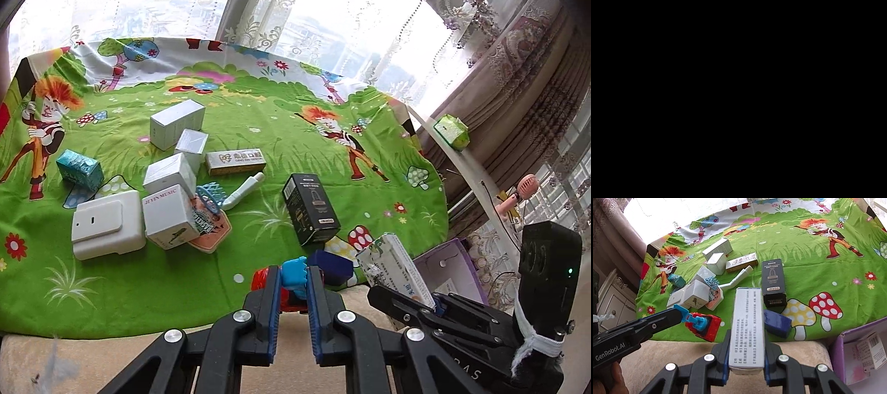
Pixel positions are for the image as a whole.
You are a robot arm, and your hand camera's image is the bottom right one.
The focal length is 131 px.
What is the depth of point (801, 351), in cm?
14.9
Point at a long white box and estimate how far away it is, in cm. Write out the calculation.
Location: (747, 326)
Endpoints: (730, 330), (764, 331)
Size in the image = sqrt((764 - 730)**2 + (331 - 330)**2) = 34 px
Physical size ~ 2.4 cm
Distance = focal length * physical size / size in the image = 131 * 2.4 / 34 = 9.2 cm
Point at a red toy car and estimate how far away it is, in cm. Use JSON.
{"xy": [705, 326], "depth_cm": 15.1}
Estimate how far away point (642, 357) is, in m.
0.166
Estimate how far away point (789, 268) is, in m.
0.265
